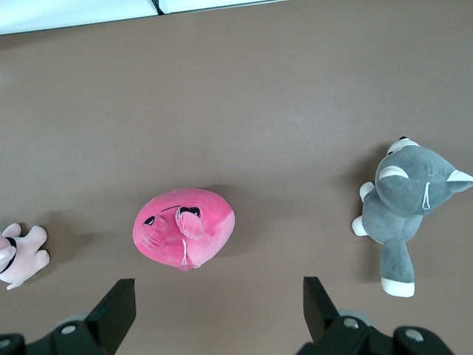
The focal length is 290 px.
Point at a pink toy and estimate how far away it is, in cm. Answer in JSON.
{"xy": [182, 227], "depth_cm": 42.6}
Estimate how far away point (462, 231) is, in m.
0.583
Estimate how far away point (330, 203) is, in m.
0.595
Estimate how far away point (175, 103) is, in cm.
59.6
